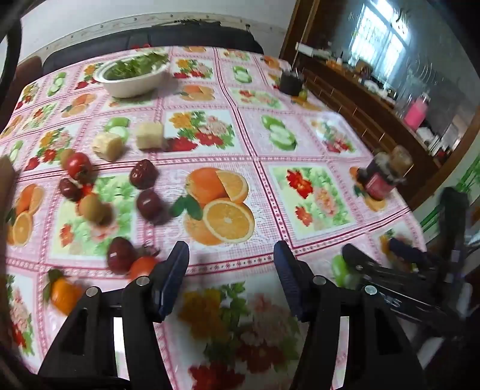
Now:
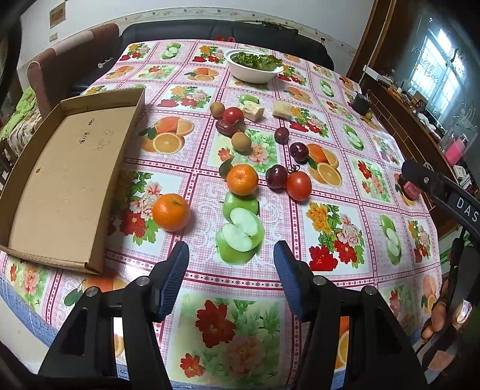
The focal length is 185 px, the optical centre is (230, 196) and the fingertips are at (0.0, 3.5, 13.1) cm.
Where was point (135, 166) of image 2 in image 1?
[5, 266]
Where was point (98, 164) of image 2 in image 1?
out of view
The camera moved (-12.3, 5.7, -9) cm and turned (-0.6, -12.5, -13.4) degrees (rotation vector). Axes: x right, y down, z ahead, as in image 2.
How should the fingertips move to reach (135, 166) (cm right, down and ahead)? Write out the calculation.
Same point in image 1: (5, 266)
Lens distortion: too large to triangulate
Depth: about 21.0 cm
Right of the camera: about -12.1 cm
Down from the camera: about -3.9 cm
From the fingertips = (right, down, depth) - fingertips = (-12.1, -3.9, 21.0) - (0.0, 3.5, 13.1) = (-12.1, -7.4, 7.9) cm
Between the fingers? no
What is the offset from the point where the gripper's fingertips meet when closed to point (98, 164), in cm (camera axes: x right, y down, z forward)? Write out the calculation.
Same point in image 1: out of view, so can't triangulate
Depth: about 19.6 cm
Right of the camera: about -17.4 cm
Down from the camera: about -4.3 cm
From the fingertips = (right, down, depth) - fingertips = (-17.4, -4.3, 19.6) - (0.0, 3.5, 13.1) = (-17.4, -7.8, 6.5) cm
Between the fingers? no
